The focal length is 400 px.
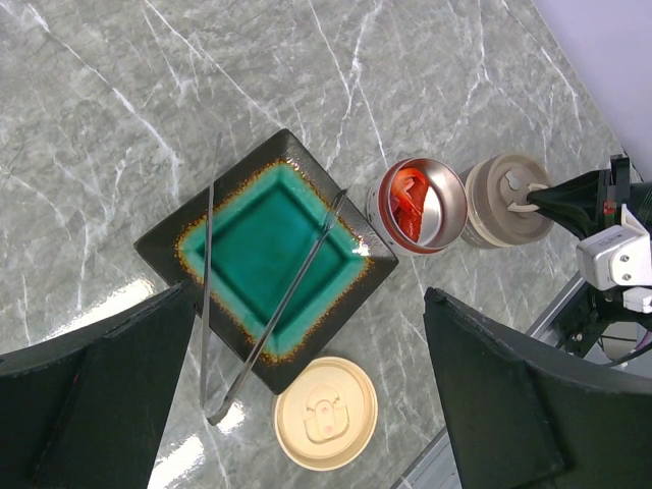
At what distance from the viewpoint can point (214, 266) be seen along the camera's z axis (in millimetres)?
412

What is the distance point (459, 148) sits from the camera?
55.7 cm

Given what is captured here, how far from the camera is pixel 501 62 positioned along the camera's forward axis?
2.000 ft

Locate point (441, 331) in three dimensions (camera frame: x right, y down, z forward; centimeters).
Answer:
(3.7, 2.7, 12.7)

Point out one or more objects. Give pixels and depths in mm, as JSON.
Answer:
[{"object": "teal tray", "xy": [163, 239], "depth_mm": 386}]

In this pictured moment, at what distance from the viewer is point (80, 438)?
8.1 centimetres

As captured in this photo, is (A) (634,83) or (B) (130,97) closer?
(B) (130,97)

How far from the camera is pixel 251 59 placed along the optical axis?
46.9 cm

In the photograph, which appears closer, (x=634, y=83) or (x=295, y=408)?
(x=295, y=408)

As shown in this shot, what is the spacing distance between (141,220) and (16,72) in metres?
0.18

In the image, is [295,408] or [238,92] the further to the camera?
[238,92]

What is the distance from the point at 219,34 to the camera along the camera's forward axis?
1.509ft

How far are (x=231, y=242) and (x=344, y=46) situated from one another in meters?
0.30

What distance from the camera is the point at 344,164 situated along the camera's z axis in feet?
1.62

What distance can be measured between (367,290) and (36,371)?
402mm

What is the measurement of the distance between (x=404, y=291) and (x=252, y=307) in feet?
0.63

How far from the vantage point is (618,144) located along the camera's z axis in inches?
26.81

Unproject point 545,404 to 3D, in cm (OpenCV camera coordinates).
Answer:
(3.8, 2.7, 6.8)
